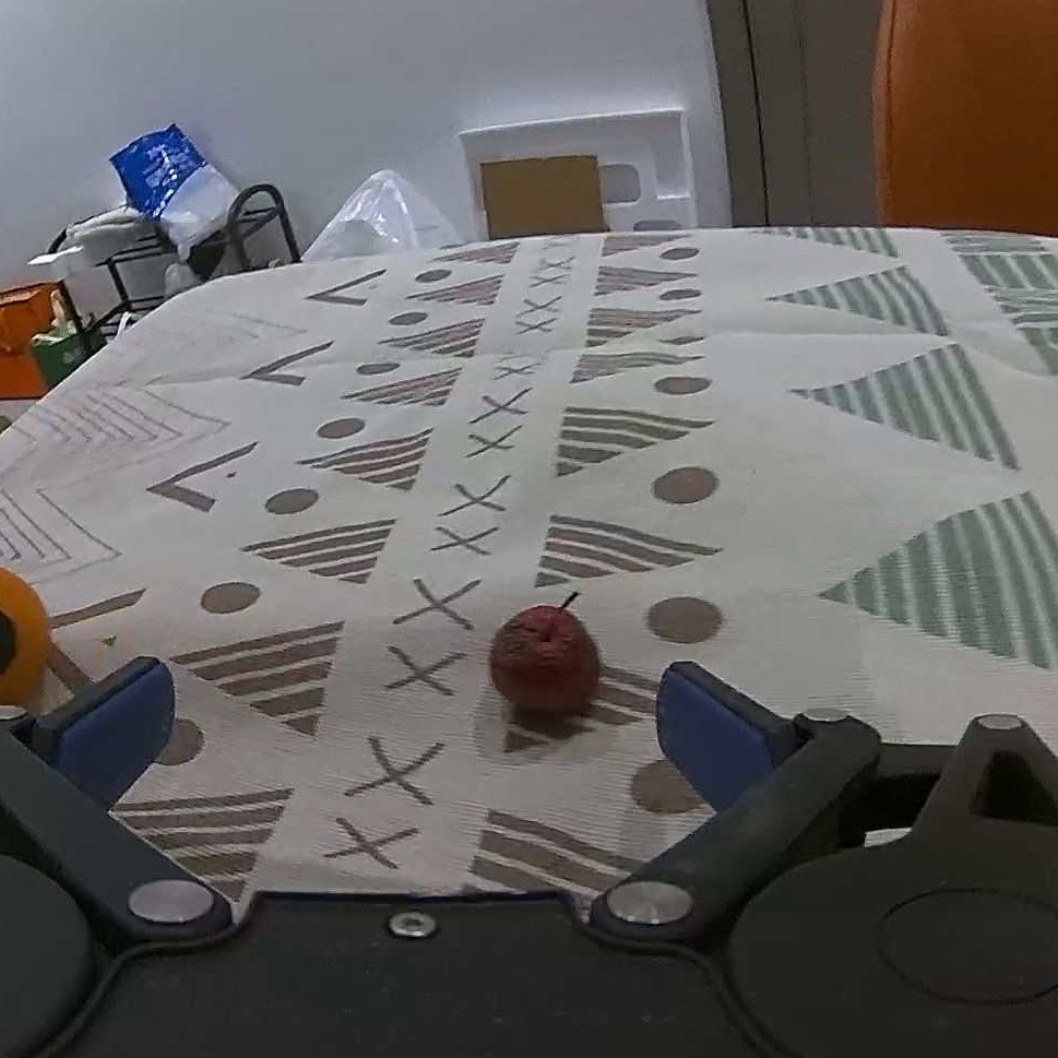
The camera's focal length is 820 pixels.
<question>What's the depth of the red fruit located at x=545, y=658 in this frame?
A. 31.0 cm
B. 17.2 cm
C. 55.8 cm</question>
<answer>B</answer>
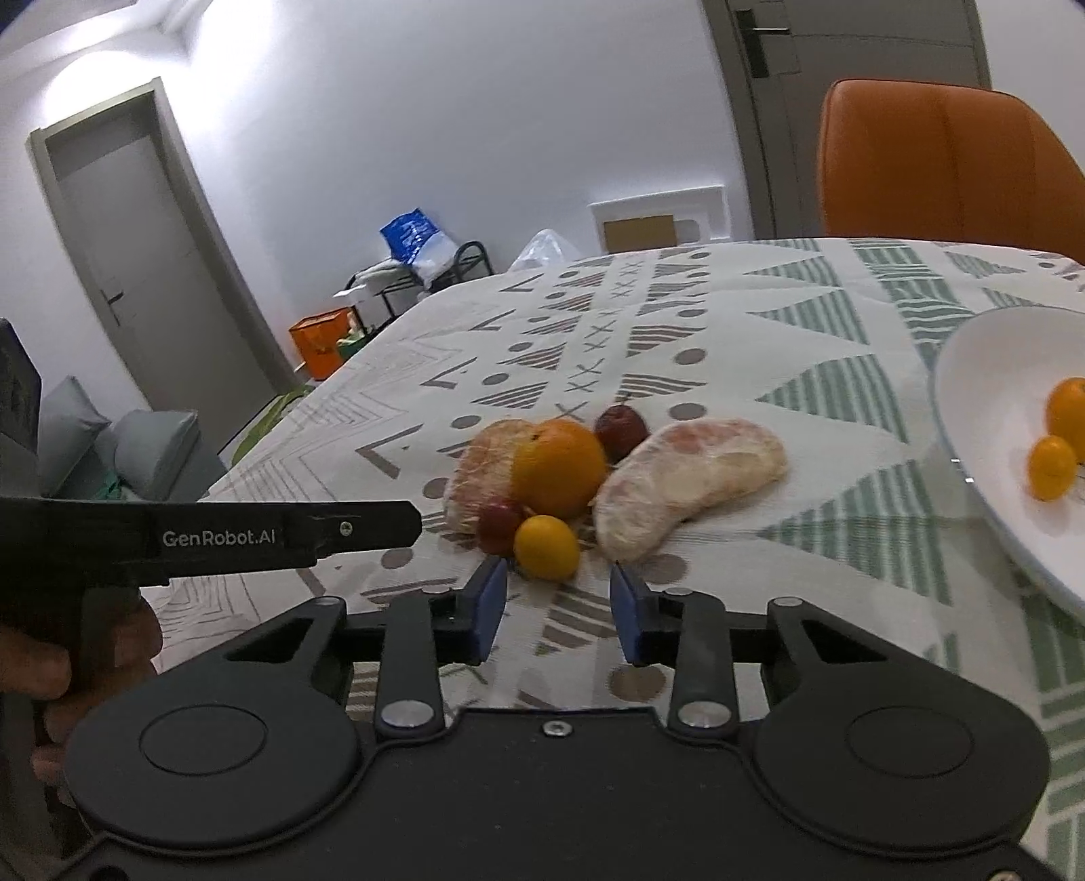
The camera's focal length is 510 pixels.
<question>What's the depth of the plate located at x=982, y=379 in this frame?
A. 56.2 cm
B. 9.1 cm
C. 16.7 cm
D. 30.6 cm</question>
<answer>C</answer>
